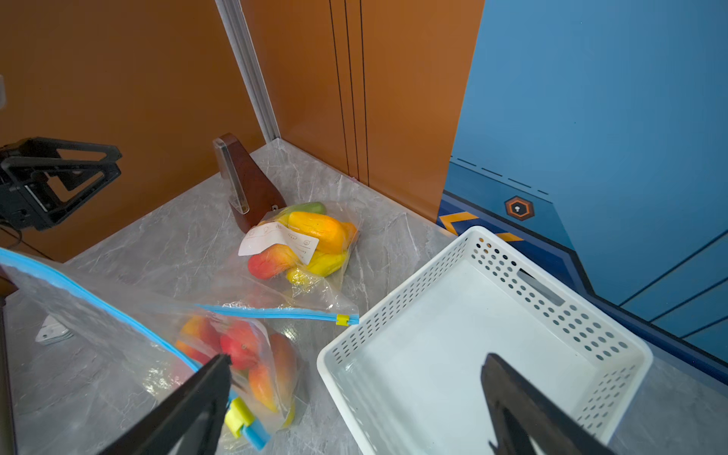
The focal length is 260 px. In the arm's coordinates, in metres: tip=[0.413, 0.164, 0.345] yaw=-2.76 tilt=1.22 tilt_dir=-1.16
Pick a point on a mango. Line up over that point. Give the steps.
Mango: pixel (276, 259)
Where the gripper would land: (371, 443)
Gap right in the picture ≈ -0.159 m
Gap up in the picture ≈ 0.234 m
Picture right, in the arm's axes = (cos(yaw), sin(yaw)) = (cos(-2.76), sin(-2.76)) = (-0.928, -0.372)
Picture up, in the arm's axes = (-sin(yaw), cos(yaw)) = (0.372, -0.928)
Move = gap right × picture right + gap up × picture up = -0.159 × (-0.928, -0.372) + 0.234 × (0.372, -0.928) = (0.235, -0.158) m
Goal = tip + move = (0.413, 0.164) + (0.235, -0.158) = (0.648, 0.006) m
Distance to move = √(0.235² + (-0.158)²) = 0.283 m
Already lined up (within 0.02 m)? 0.283 ≥ 0.02, so no
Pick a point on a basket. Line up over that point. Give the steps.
Basket: pixel (481, 302)
Where the gripper would land: (371, 443)
Gap right in the picture ≈ 0.196 m
Gap up in the picture ≈ 0.186 m
Picture right, in the arm's axes = (cos(yaw), sin(yaw)) = (cos(-2.76), sin(-2.76)) = (-0.928, -0.372)
Picture up, in the arm's axes = (-sin(yaw), cos(yaw)) = (0.372, -0.928)
Move = gap right × picture right + gap up × picture up = 0.196 × (-0.928, -0.372) + 0.186 × (0.372, -0.928) = (-0.113, -0.246) m
Goal = tip + move = (0.413, 0.164) + (-0.113, -0.246) = (0.300, -0.082) m
Distance to move = √((-0.113)² + (-0.246)²) = 0.271 m
Already lined up (within 0.02 m)? 0.271 ≥ 0.02, so no
